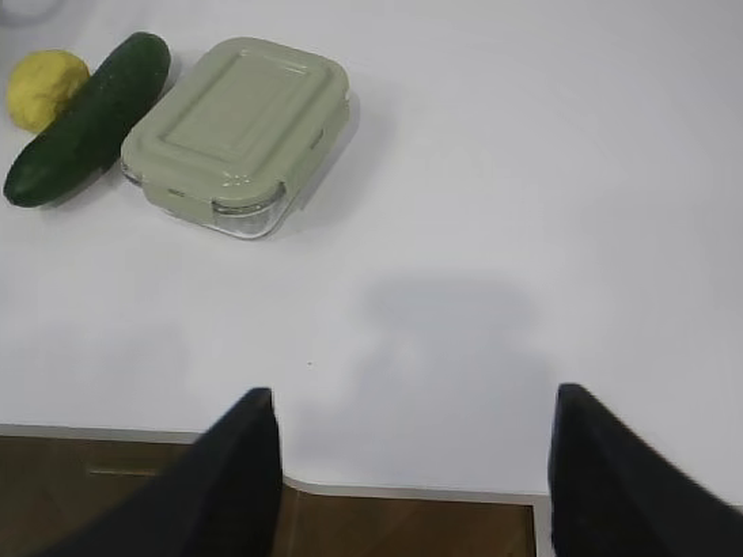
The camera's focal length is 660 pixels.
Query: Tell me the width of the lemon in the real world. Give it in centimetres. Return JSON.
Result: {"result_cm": 4.1}
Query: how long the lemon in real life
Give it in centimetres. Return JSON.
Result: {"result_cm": 6.4}
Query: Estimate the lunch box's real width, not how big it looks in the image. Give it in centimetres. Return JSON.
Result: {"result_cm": 13.9}
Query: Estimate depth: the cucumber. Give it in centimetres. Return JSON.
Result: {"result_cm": 43.6}
